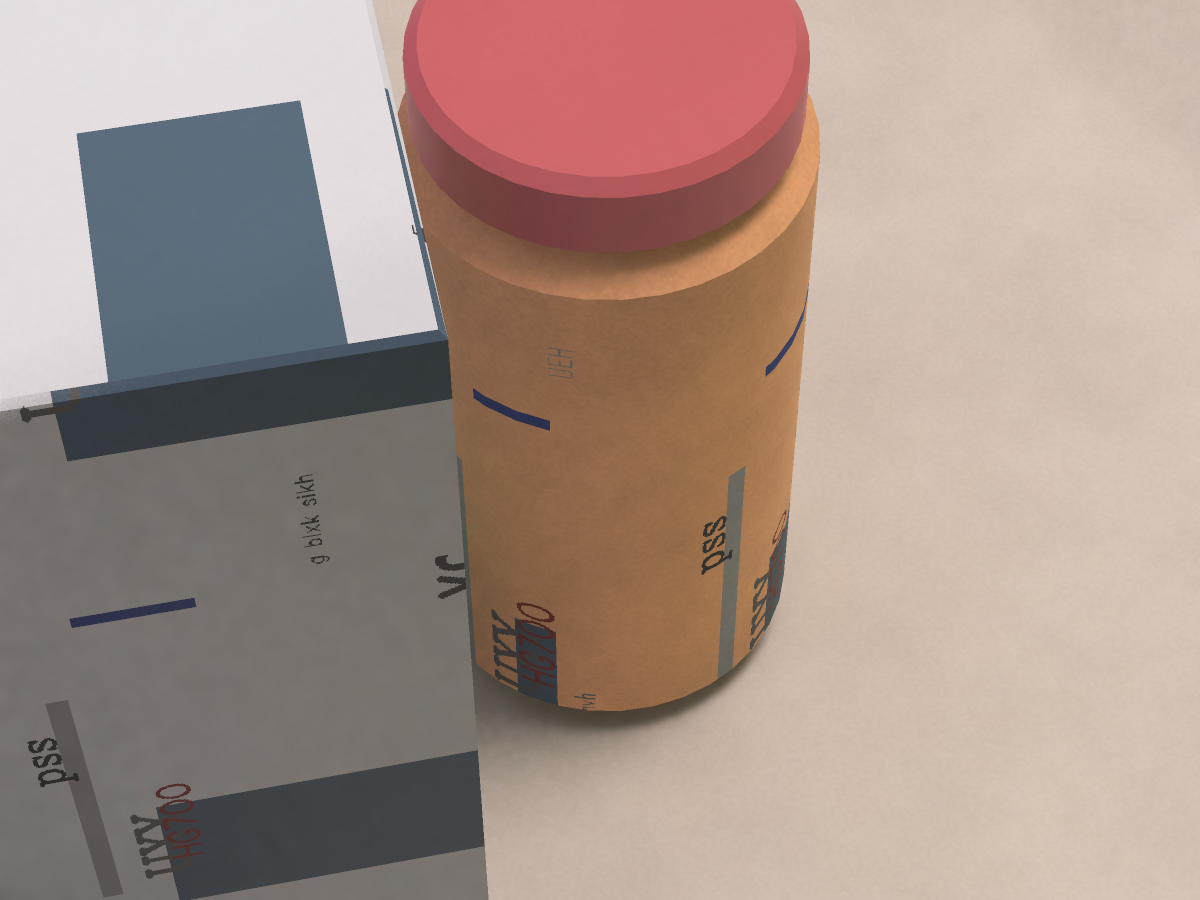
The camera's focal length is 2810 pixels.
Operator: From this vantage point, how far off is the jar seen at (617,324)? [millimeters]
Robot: 390mm.
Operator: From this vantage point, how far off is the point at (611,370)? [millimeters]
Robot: 399mm.
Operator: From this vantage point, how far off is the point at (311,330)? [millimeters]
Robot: 269mm.
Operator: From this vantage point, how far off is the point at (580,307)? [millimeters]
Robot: 388mm.
